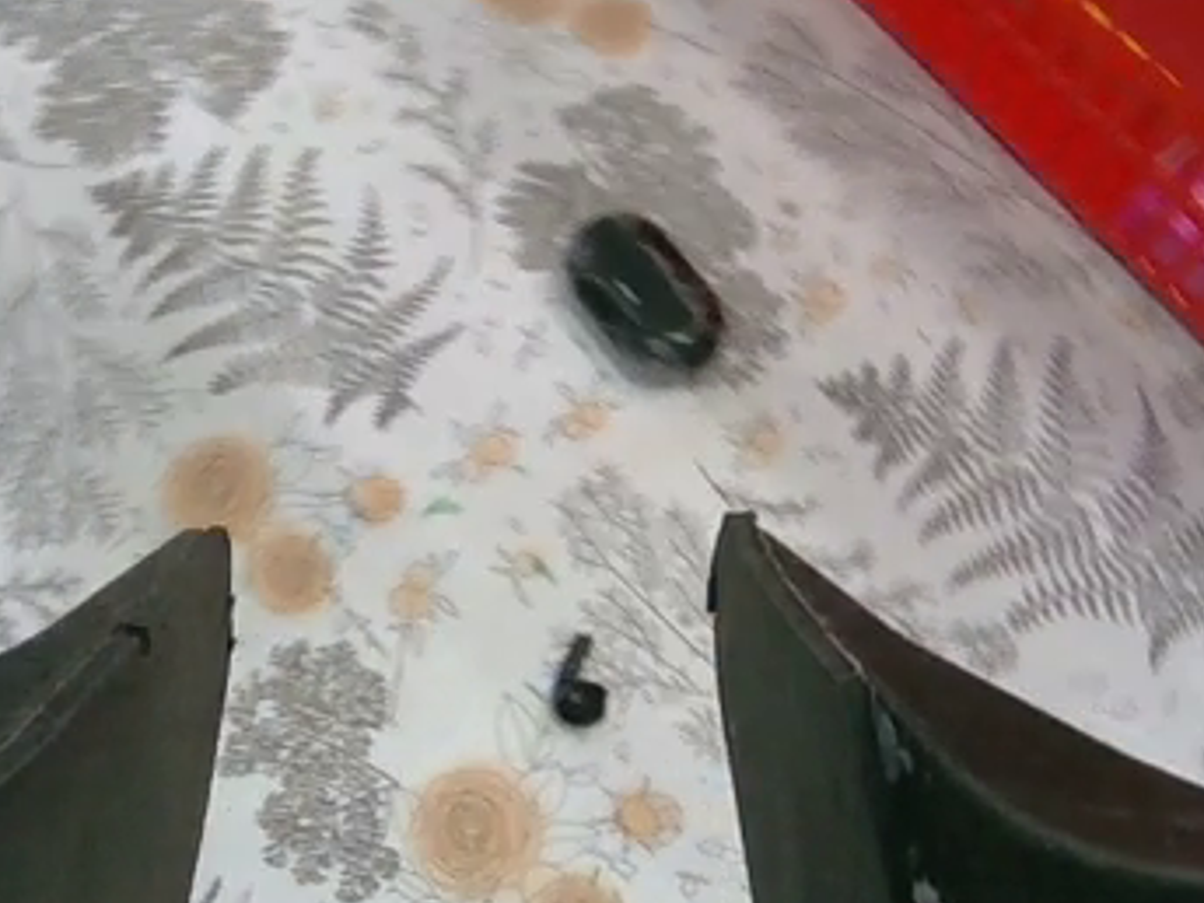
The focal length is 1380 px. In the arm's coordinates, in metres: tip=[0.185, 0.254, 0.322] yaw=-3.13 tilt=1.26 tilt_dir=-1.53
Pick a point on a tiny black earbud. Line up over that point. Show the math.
Tiny black earbud: at (579, 701)
Going straight down, the gripper lands at: (571, 817)
Gap right in the image ≈ 0.003 m
Gap up in the image ≈ 0.035 m
Image right, in the arm's axes = (cos(yaw), sin(yaw)) = (cos(-3.13), sin(-3.13)) = (-1.000, -0.012)
Image up, in the arm's axes = (-sin(yaw), cos(yaw)) = (0.012, -1.000)
Move = gap right × image right + gap up × image up = 0.003 × (-1.000, -0.012) + 0.035 × (0.012, -1.000) = (-0.003, -0.035) m
Target = tip + move = (0.185, 0.254) + (-0.003, -0.035) = (0.182, 0.219) m
Length of the move = √((-0.003)² + (-0.035)²) = 0.035 m
Lined up to begin with (within 0.02 m)? 0.035 ≥ 0.02, so no
